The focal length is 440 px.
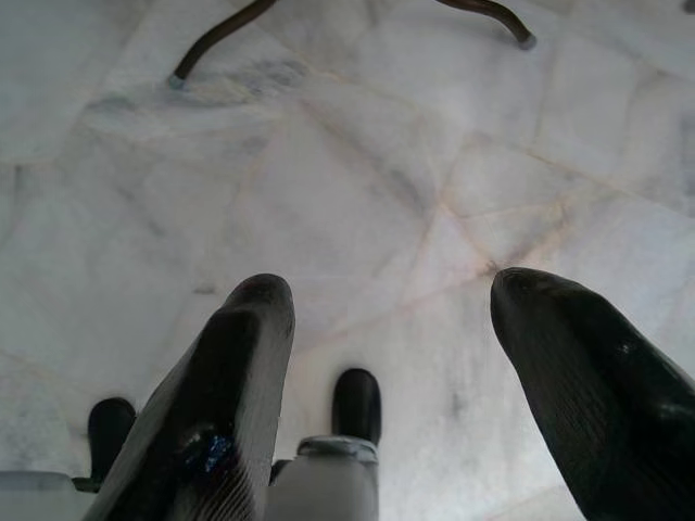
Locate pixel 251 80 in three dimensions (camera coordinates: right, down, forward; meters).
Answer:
(-0.181, -0.329, 0.805)

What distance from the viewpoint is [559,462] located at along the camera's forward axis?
74 millimetres

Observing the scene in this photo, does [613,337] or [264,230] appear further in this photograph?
[264,230]

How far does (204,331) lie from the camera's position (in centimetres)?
7.0

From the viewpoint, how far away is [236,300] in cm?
8.4

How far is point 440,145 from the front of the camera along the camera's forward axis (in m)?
0.771

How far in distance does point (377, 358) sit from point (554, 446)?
623 millimetres

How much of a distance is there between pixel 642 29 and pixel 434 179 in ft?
1.836

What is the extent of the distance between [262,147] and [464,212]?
36.8 cm

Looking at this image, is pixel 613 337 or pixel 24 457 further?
pixel 24 457

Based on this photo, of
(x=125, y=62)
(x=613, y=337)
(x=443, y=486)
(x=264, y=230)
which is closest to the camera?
(x=613, y=337)

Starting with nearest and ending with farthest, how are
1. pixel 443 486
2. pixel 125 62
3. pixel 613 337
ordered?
pixel 613 337
pixel 443 486
pixel 125 62

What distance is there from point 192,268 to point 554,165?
648 millimetres

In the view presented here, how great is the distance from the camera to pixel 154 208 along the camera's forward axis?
750 millimetres

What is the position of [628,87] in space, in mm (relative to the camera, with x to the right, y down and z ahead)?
(538, -331, 838)

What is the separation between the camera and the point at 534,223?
0.738 meters

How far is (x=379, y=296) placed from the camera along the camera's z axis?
0.707 m

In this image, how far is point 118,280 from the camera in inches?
28.33

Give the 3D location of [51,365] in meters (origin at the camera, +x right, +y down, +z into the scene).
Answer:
(-0.470, 0.168, 0.687)

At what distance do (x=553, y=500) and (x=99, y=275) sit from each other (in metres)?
0.791

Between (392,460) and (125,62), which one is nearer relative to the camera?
(392,460)

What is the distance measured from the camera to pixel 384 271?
71.6cm

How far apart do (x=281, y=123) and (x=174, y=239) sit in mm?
276
